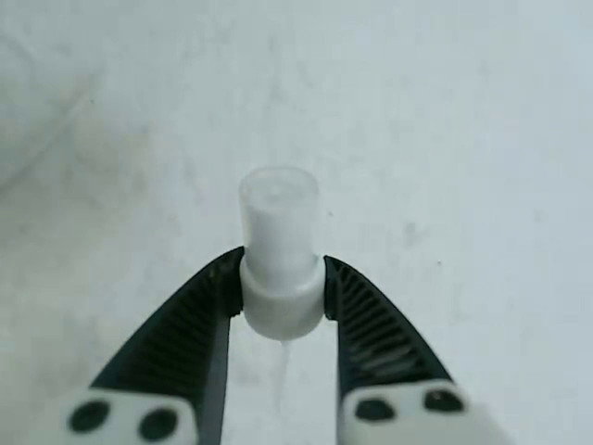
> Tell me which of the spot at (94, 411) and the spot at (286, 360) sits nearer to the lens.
the spot at (94, 411)
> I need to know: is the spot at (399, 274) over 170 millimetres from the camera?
yes
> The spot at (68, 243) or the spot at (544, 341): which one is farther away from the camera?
the spot at (544, 341)
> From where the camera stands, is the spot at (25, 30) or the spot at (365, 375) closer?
the spot at (365, 375)
